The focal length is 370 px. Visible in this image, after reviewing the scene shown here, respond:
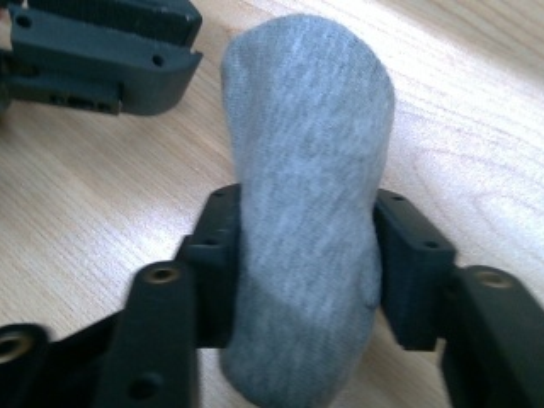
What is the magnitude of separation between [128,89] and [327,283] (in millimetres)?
69

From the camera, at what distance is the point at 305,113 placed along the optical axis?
6.7 centimetres

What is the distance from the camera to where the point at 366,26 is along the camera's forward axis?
120mm

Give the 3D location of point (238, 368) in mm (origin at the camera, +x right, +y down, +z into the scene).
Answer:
(-6, 28, 64)

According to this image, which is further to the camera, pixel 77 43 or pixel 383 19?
pixel 383 19

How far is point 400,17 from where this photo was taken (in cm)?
11.9

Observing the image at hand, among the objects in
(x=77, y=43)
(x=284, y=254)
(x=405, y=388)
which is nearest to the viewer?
(x=284, y=254)

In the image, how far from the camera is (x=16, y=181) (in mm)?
133

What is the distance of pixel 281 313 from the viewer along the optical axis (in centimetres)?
6.0

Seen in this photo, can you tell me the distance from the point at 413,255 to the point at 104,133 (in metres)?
0.112

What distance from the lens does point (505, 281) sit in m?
0.064

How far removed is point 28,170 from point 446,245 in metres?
0.138

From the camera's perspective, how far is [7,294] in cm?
12.7

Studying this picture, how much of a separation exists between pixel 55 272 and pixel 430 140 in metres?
0.131

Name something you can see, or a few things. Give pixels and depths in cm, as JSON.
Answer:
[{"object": "soft grey knitted cloth", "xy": [308, 170], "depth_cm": 6.4}]

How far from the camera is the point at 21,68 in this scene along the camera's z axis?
0.081 m

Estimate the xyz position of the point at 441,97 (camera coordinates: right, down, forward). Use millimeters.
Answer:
(52, -33, 114)
